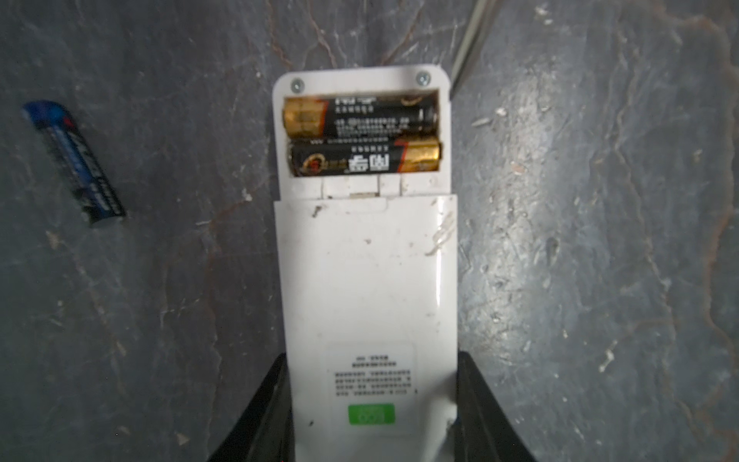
Next, the distance between the surface at (320, 332) and the surface at (312, 69). In cm, please. Round it.
8

Say how far the surface at (432, 152) is from the surface at (270, 243). In cm, please. Round it.
7

What depth would a depth sensor at the camera report for the surface at (270, 243)? In cm, please. Round it.
10

